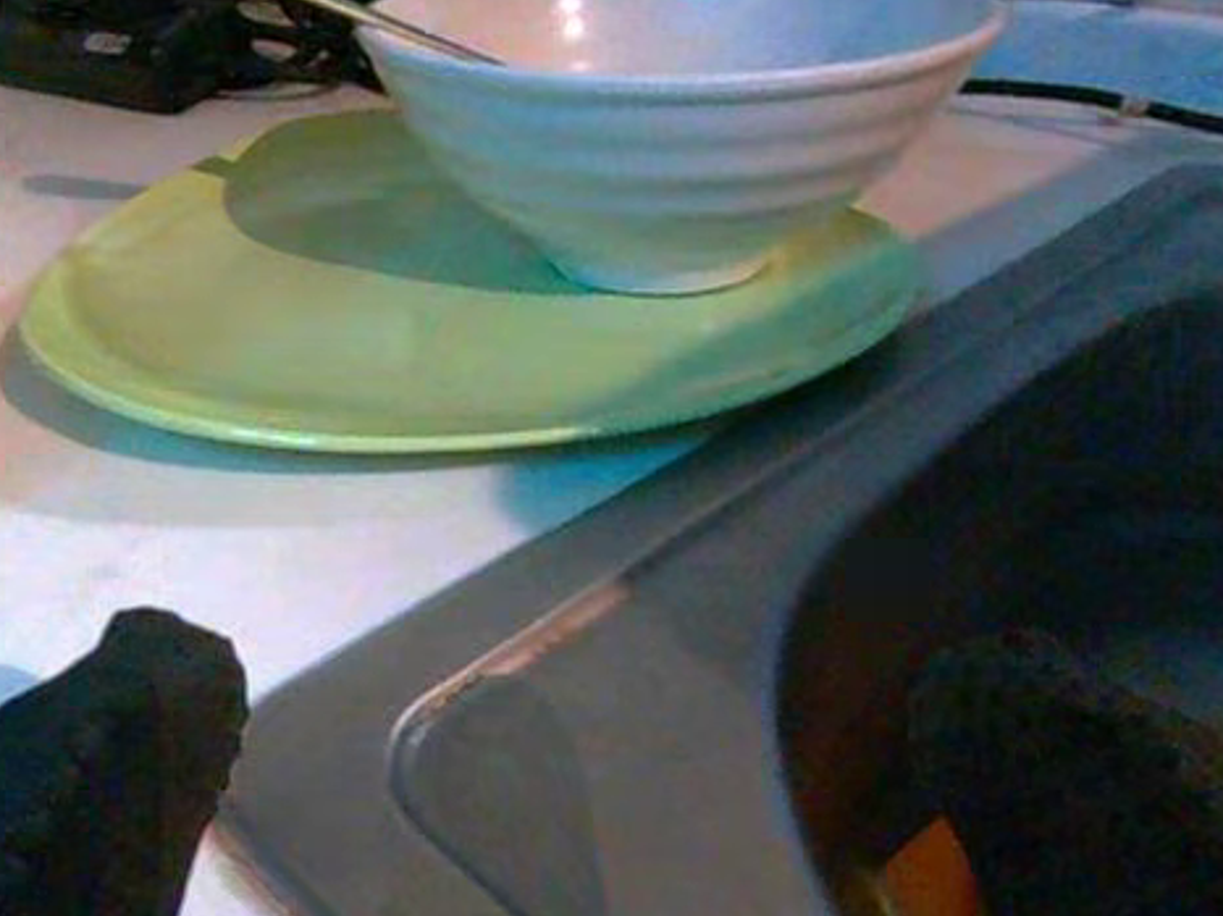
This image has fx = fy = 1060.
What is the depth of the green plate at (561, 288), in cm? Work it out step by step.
Physical span ≈ 22.0 cm
Opposite edges: (47, 269), (910, 302)
Apparent span = √((910 - 47)² + (302 - 269)²) = 864 px
Depth = focal length · physical span / apparent span = 1060 · 22.0 / 864 = 27.0 cm
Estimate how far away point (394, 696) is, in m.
0.168
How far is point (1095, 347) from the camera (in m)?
0.289
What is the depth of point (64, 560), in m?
0.205
